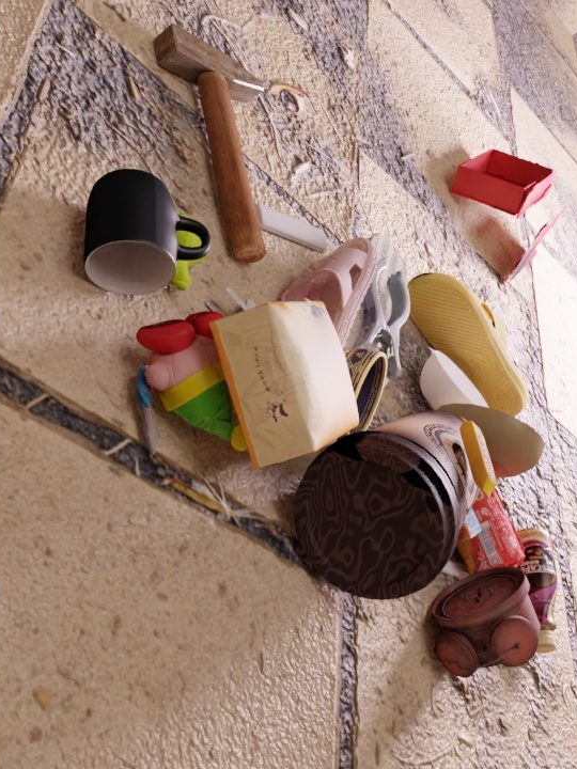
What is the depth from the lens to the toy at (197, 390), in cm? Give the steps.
Edge pixels: (206, 310), (207, 433)
Real size across the view ≈ 11.7 cm
Size in pixels = √((207 − 206)² + (433 − 310)²) = 123 px
Focal length ≈ 980 px
Depth = focal length × real size ÷ size in pixels = 980 × 11.7 ÷ 123 = 93.2 cm
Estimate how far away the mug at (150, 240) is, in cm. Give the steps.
Edge pixels: (83, 234), (210, 234)
Real size across the view ≈ 12.3 cm
Size in pixels = 210 − 83 = 127 px
Depth = focal length × real size ÷ size in pixels = 980 × 12.3 ÷ 127 = 94.9 cm
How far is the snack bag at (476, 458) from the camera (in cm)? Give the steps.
Edge pixels: (468, 419), (489, 496)
Real size across the view ≈ 8.5 cm
Size in pixels = √((489 − 468)² + (496 − 419)²) = 80 px
Depth = focal length × real size ÷ size in pixels = 980 × 8.5 ÷ 80 = 104.1 cm
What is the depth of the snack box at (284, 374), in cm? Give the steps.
Edge pixels: (269, 302), (314, 453)
Real size across the view ≈ 15.8 cm
Size in pixels = √((314 − 269)² + (453 − 302)²) = 158 px
Depth = focal length × real size ÷ size in pixels = 980 × 15.8 ÷ 158 = 98.0 cm
